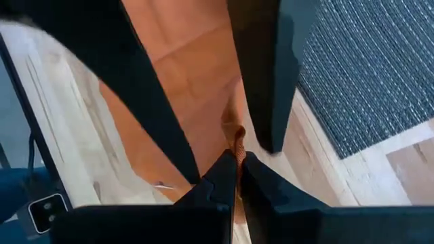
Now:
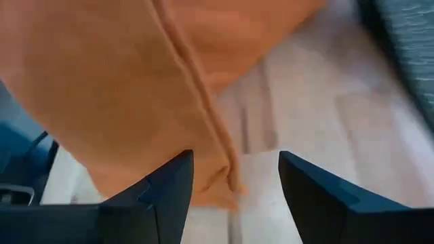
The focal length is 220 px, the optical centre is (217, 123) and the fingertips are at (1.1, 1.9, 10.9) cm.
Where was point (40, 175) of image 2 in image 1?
[53, 182]
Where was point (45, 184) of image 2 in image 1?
[61, 186]
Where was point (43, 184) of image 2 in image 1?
[61, 187]
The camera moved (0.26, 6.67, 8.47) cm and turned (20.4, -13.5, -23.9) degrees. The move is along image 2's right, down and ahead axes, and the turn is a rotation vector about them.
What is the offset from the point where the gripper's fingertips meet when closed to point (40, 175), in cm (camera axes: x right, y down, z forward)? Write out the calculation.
Same point in image 1: (53, 182)
Lens distortion: small
With the camera's turn undone = (53, 182) rotated by (-20.4, 13.5, 23.9) degrees = (86, 196)
Parallax in x = 86 - 40 = 46 px
Pixels from centre = 86 - 217 = -131 px
Depth = (focal length * move right - pixels from centre * move ahead) / parallax = (220 * 0.26 - (-131) * 8.47) / 46 = (57.2 - (-1109.57)) / 46 = 1166.77 / 46 = 25.4 cm
Right of the camera ~ -20.7 cm
Down from the camera ~ 6.1 cm
From the fingertips = (right, down, depth) - fingertips = (-20.7, 6.1, 25.4) - (1.1, 1.9, 10.9) = (-21.8, 4.2, 14.5) cm
Would closing now pinch that exact spot? no
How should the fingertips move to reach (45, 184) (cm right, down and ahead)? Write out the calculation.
Same point in image 1: (61, 186)
Lens distortion: small
With the camera's turn undone = (61, 186) rotated by (-20.4, 13.5, 23.9) degrees = (89, 203)
Parallax in x = 89 - 45 = 44 px
Pixels from centre = 89 - 217 = -128 px
Depth = (focal length * move right - pixels from centre * move ahead) / parallax = (220 * 0.26 - (-128) * 8.47) / 44 = (57.2 - (-1084.16)) / 44 = 1141.36 / 44 = 25.9 cm
Right of the camera ~ -20.5 cm
Down from the camera ~ 7.3 cm
From the fingertips = (right, down, depth) - fingertips = (-20.5, 7.3, 25.9) - (1.1, 1.9, 10.9) = (-21.6, 5.4, 15.0) cm
Would closing now pinch that exact spot? no
